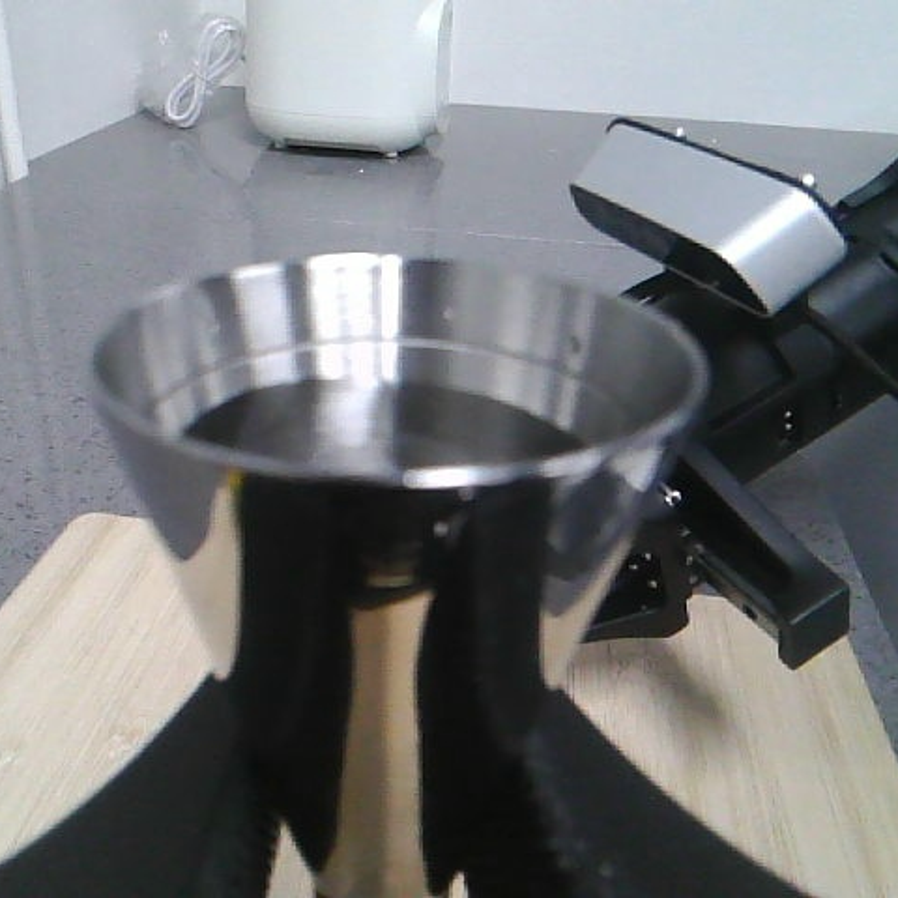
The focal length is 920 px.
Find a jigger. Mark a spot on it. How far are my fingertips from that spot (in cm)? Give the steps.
Where the fingertips would meet: at (375, 673), depth ≈ 11.6 cm
Jigger: at (418, 494), depth ≈ 5.1 cm
Ahead = object depth − fingertip depth = 5.1 − 11.6 = -6.5 cm
Right of the fingertips ≈ 0.3 cm
Down from the fingertips ≈ -2.8 cm
Total distance = √(ahead² + right² + down²) = √((-6.5)² + 0.3² + (-2.8)²) = 7.1 cm
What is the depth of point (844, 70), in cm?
119.6
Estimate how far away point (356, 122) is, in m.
0.94
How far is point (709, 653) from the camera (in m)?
0.30
